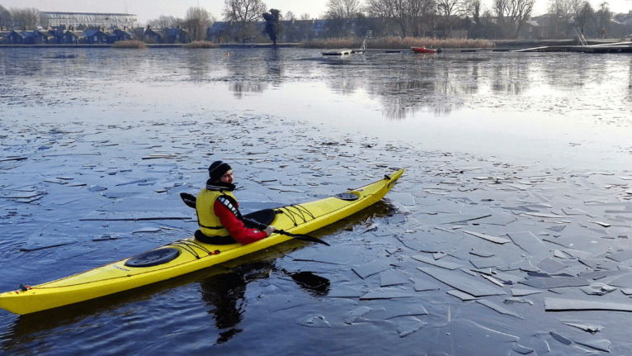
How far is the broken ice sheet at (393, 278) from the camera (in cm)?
543.8
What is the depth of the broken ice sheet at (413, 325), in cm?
458.2
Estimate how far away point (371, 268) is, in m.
5.691
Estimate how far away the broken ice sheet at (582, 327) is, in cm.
447.7
